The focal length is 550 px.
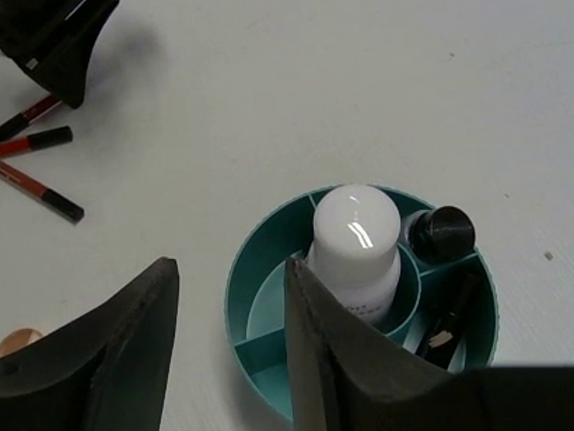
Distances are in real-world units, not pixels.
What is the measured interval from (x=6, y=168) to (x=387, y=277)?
37.6 cm

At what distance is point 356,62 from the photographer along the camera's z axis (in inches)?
20.39

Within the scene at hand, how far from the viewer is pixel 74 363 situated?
0.077 metres

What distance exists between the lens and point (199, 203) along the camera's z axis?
0.453 m

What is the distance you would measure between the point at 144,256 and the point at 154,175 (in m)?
0.077

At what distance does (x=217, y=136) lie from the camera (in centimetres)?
48.6

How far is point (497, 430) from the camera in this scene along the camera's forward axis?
1.29 inches

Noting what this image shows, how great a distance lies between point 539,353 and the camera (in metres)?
0.378

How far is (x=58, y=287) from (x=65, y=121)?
172 mm

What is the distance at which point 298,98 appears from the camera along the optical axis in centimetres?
50.1

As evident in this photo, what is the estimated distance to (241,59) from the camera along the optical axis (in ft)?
1.738

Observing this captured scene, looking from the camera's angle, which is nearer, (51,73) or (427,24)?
(51,73)

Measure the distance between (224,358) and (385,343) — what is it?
1.024 feet

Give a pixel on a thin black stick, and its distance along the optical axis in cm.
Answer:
(447, 329), 31.4 cm

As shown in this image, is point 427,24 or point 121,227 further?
point 427,24

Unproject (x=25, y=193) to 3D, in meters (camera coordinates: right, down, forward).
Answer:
(-0.230, -0.019, 0.469)

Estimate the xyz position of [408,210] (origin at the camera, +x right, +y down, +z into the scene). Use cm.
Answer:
(7.3, -0.3, 33.6)

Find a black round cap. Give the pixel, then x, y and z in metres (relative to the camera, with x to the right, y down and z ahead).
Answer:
(443,231), at (0.083, 0.009, 0.297)

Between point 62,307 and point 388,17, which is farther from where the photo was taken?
point 388,17
